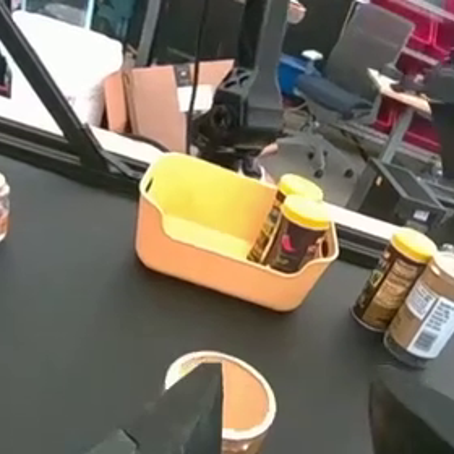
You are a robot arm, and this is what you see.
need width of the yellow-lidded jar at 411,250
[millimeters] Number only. 42
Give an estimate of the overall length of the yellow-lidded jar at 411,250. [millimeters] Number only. 116
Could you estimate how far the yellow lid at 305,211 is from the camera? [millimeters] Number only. 508
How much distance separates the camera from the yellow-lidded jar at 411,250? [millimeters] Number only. 536
